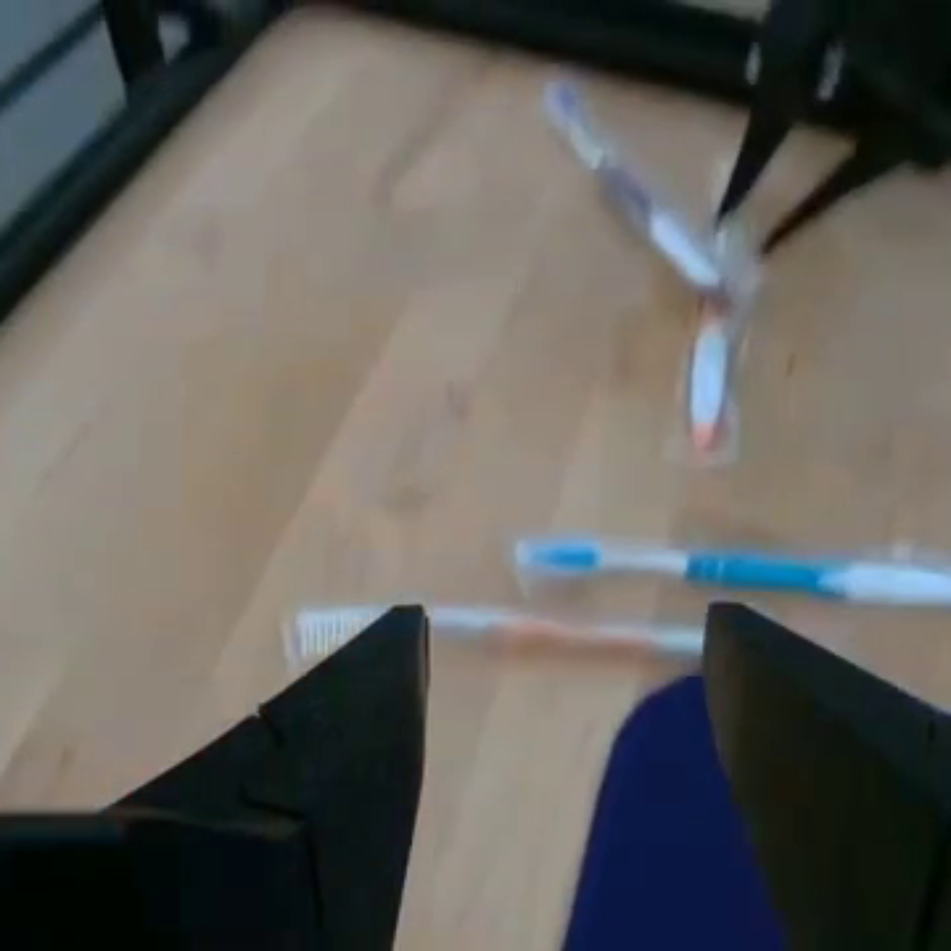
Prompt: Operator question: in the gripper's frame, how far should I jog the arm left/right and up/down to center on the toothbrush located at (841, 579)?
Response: 4.9 inches right / 3.4 inches down

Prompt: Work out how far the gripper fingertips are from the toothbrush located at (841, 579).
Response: About 9.6 inches

